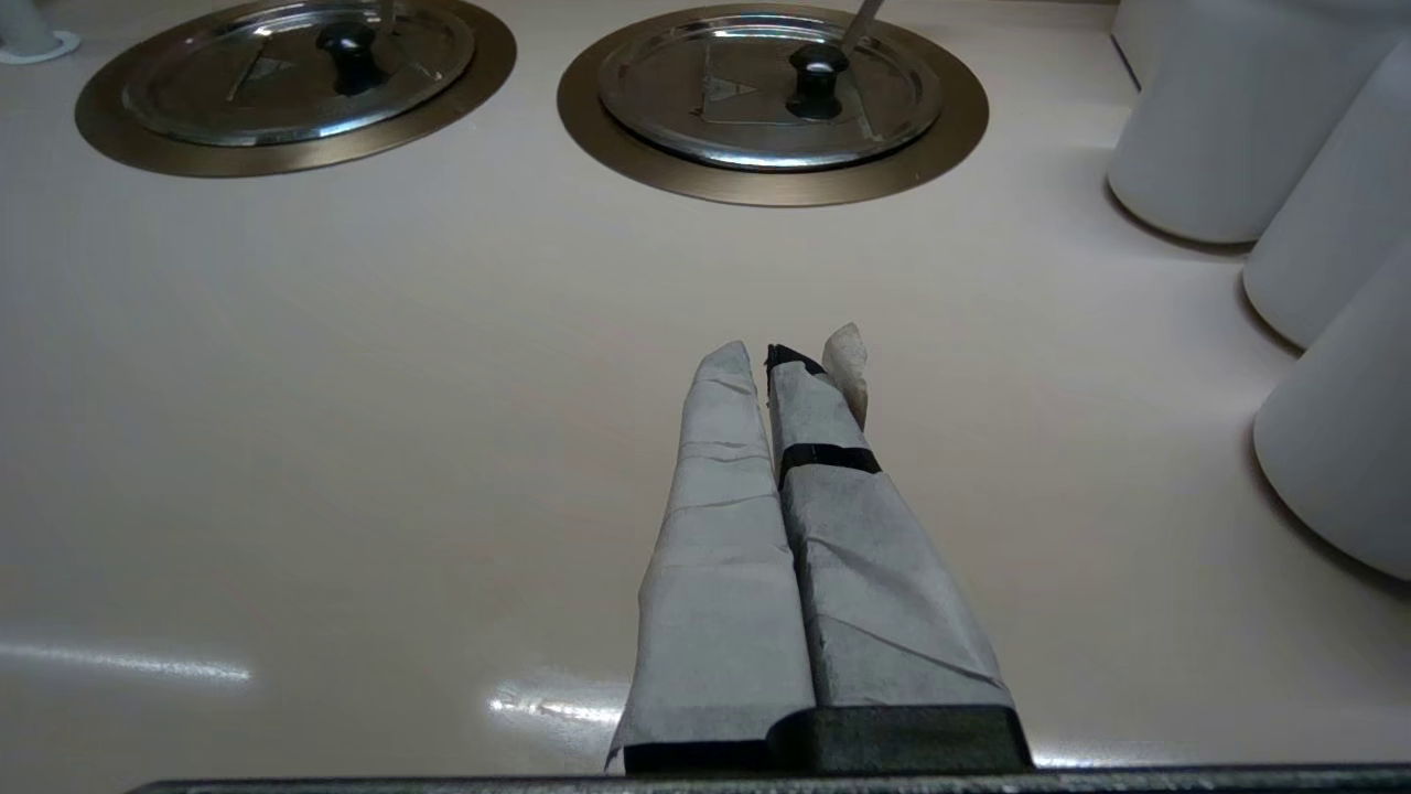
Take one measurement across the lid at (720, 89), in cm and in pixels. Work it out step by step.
Physical size: about 23.8 cm
Edge pixels: (598, 86), (939, 95)
Size in pixels = sqrt((939 - 598)^2 + (95 - 86)^2) = 341 px
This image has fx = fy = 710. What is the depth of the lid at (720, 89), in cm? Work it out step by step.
Distance from the camera = focal length * physical size / size in pixels = 710 * 23.8 / 341 = 49.6 cm
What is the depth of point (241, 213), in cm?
40.3
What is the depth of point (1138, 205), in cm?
39.6
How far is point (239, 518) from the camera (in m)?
0.272
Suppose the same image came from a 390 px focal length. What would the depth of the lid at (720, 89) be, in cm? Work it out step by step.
Distance from the camera = focal length * physical size / size in pixels = 390 * 23.8 / 341 = 27.2 cm
